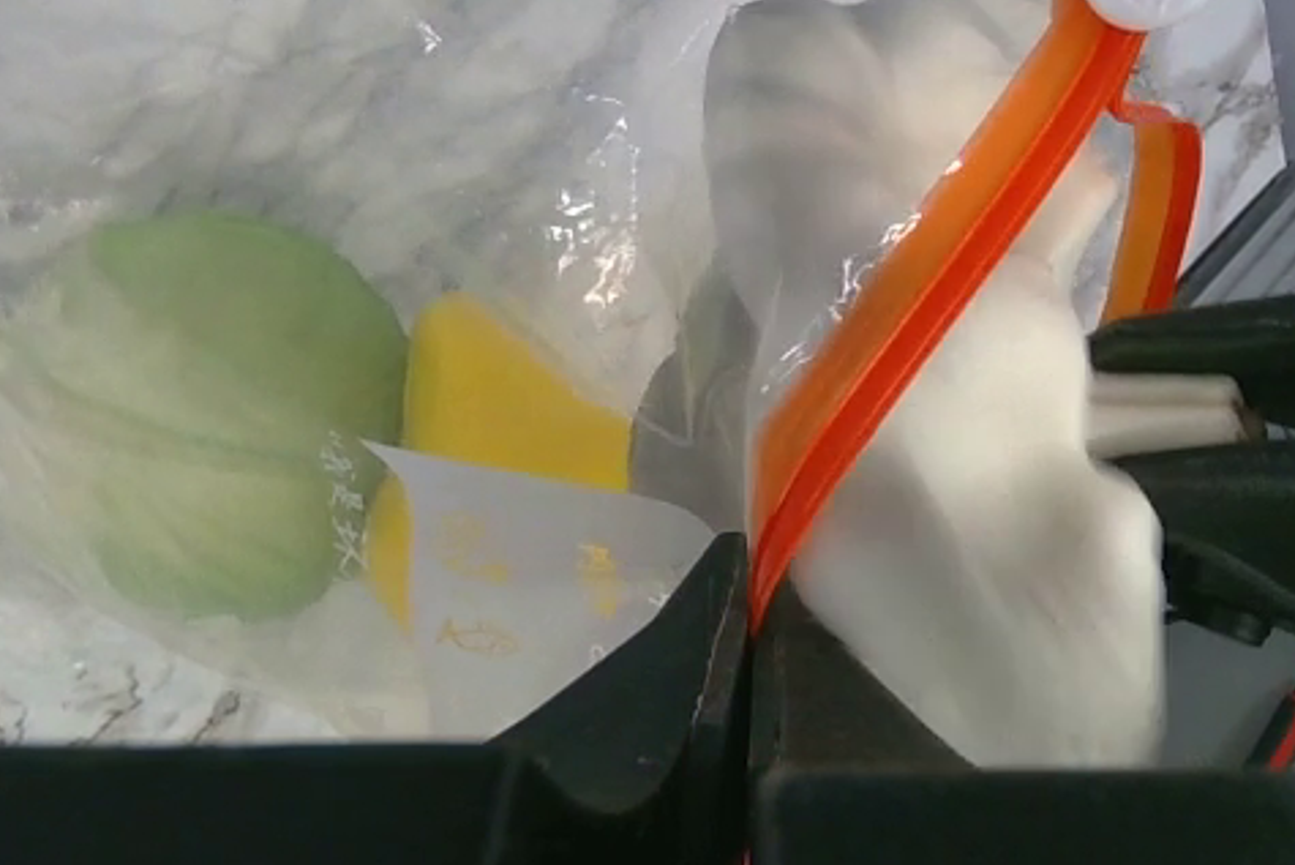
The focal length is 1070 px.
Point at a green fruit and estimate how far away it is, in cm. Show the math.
Position in the image: (194, 375)
Edge pixels: (126, 596), (242, 218)
Span in pixels = √((242 − 126)² + (596 − 218)²) = 395 px
Real span ≈ 11.1 cm
Distance from the camera = focal length × real span ÷ span in pixels = 1070 × 11.1 ÷ 395 = 30.1 cm
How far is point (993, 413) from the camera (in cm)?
14.5
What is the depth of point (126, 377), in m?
0.281
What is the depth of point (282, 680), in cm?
33.3
